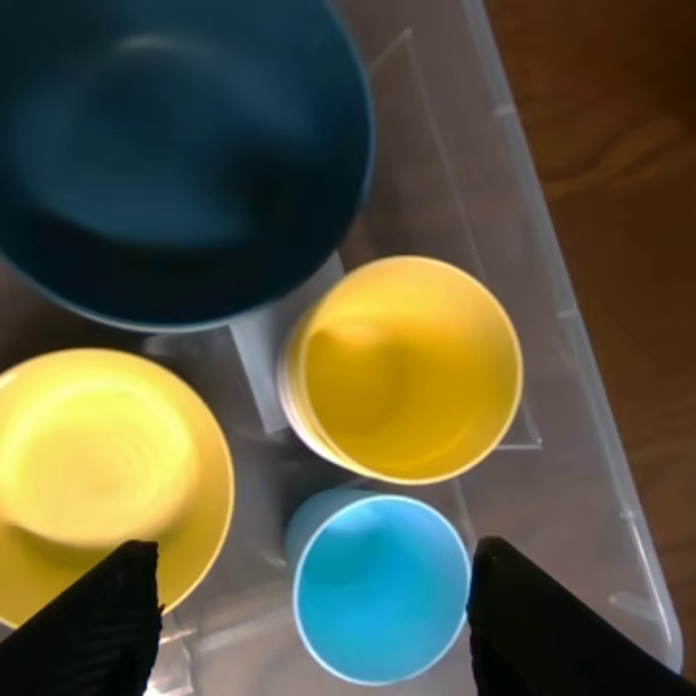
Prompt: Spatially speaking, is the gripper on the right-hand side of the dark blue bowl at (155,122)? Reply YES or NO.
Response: YES.

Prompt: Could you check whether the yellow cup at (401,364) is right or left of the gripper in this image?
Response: right

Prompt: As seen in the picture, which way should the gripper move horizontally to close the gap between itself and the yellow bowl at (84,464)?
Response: left

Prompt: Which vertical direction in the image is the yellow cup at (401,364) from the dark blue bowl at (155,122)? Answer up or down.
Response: down

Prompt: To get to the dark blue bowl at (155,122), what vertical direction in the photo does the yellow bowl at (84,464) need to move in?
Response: up

